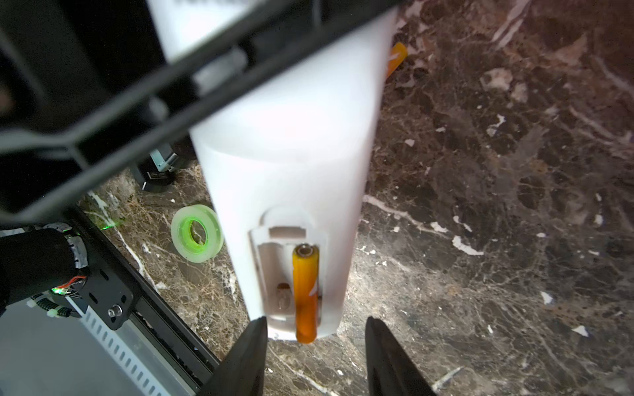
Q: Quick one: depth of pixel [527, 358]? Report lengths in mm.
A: 158mm.
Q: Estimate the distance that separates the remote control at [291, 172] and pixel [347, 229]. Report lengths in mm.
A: 27mm.
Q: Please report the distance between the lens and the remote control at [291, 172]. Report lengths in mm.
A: 58mm.
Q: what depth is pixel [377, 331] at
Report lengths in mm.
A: 81mm.
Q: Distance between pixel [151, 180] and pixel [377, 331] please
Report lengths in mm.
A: 211mm.
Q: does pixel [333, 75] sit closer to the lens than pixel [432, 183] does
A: Yes.
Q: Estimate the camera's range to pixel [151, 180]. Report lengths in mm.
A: 194mm.
